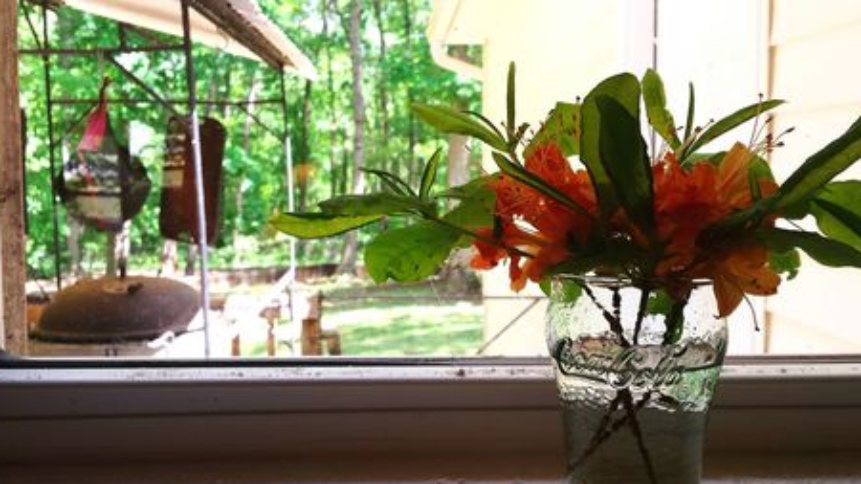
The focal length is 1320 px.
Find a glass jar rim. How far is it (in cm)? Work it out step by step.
Pixel: (630, 282)
Opposite edges: (550, 278), (710, 284)
Size in the image = √((710 − 550)² + (284 − 278)²) = 160 px
True size ≈ 7.9 cm
Depth = focal length × true size / size in the image = 1320 × 7.9 / 160 = 65.2 cm
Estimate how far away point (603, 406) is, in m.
0.65
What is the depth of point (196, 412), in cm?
71.1
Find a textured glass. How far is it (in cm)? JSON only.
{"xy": [634, 404], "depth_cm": 65.0}
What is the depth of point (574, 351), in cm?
66.0
